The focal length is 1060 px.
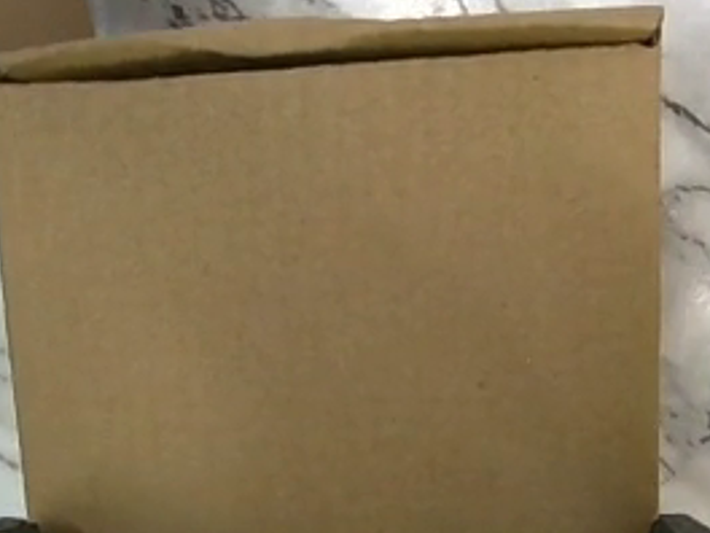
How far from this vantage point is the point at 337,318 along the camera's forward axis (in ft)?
0.475

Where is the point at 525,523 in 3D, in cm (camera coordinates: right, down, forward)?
(2.4, 3.6, 14.5)

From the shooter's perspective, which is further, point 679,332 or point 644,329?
point 679,332

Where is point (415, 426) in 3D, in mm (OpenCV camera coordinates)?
(8, 22, 145)

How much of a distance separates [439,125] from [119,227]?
4.5cm

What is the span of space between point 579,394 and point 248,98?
6.0cm

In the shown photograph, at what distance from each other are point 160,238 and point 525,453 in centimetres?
5.8

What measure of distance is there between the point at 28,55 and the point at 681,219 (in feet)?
0.364

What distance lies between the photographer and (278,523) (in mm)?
147

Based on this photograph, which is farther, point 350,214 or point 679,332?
point 679,332

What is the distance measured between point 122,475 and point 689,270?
10.5 cm

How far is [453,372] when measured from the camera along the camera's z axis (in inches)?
5.68

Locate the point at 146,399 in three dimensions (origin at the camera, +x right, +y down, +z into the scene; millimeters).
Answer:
(-29, 19, 148)

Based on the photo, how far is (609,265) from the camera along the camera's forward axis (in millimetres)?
142

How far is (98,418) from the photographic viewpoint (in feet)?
0.488

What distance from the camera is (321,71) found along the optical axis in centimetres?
14.2

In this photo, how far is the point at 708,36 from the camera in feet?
0.607

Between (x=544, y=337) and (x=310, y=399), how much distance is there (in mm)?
33

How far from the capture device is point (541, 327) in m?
0.143

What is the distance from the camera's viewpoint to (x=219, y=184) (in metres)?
0.145
